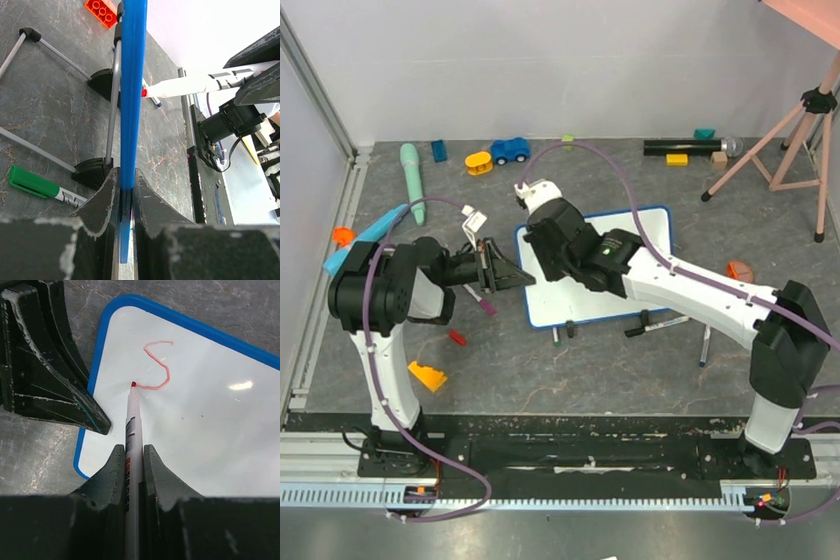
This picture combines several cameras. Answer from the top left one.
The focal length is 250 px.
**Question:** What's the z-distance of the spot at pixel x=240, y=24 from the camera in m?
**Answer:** ~0.743 metres

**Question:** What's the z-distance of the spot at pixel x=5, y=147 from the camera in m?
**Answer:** ~0.198 metres

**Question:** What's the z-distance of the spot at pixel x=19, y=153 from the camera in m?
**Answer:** ~0.205 metres

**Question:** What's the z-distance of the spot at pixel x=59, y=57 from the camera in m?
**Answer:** ~0.316 metres

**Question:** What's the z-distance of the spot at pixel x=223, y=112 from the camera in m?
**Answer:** ~0.586 metres

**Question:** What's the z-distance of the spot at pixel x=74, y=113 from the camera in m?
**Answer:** ~0.286 metres

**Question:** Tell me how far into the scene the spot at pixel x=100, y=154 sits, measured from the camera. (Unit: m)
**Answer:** ~0.289 metres

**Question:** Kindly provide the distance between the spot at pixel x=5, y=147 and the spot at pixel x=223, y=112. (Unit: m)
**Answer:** ~0.495 metres

